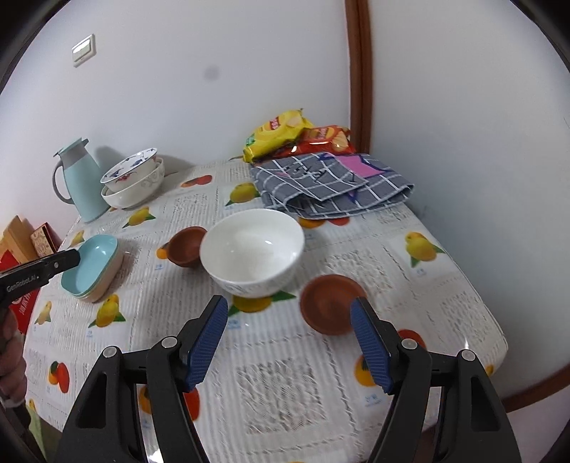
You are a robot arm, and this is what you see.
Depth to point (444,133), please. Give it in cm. Approx. 33.0 cm.
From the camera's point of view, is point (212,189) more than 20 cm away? Yes.
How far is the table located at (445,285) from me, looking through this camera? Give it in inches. Approx. 9.3 in.
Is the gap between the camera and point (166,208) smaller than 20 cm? No.
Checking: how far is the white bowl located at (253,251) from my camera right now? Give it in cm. Approx. 29.6 cm.
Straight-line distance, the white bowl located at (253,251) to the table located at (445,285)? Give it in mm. Approx. 268 mm.
